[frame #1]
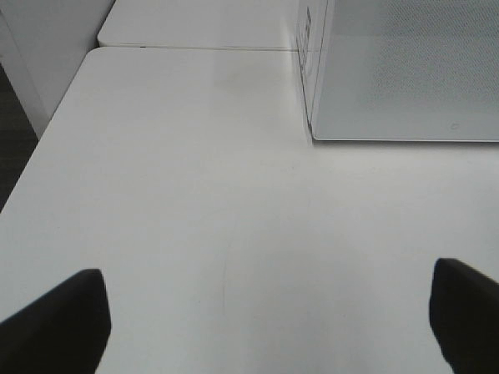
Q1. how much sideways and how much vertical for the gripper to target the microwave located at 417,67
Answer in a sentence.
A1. The alignment correction needed for the microwave located at 417,67 in the gripper's own frame is 16.2 cm right and 3.1 cm up.

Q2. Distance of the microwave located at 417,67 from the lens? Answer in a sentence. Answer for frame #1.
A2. The microwave located at 417,67 is at a depth of 42.9 cm.

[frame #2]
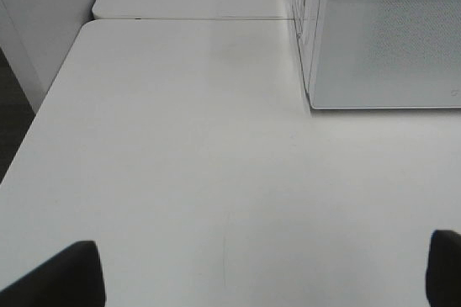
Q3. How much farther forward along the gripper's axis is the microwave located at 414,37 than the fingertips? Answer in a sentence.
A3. Moving straight along its axis, the tool tip reaches the level of the microwave located at 414,37 after 36.5 cm.

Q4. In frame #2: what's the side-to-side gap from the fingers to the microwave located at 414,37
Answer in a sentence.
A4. The left-right offset of the microwave located at 414,37 with respect to the end effector is 17.2 cm right.

